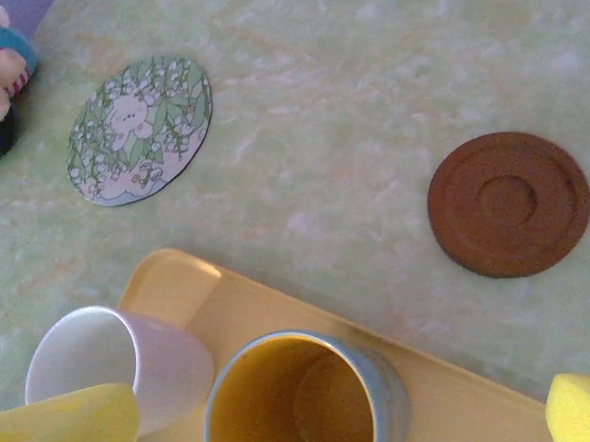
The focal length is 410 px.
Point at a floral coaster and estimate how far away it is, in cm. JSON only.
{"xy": [140, 128], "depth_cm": 43.2}
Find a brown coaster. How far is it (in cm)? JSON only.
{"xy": [509, 202], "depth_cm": 29.6}
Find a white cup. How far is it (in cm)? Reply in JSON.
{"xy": [108, 358], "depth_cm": 28.4}
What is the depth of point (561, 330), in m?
0.267
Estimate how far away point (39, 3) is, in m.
0.600
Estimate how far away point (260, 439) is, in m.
0.230
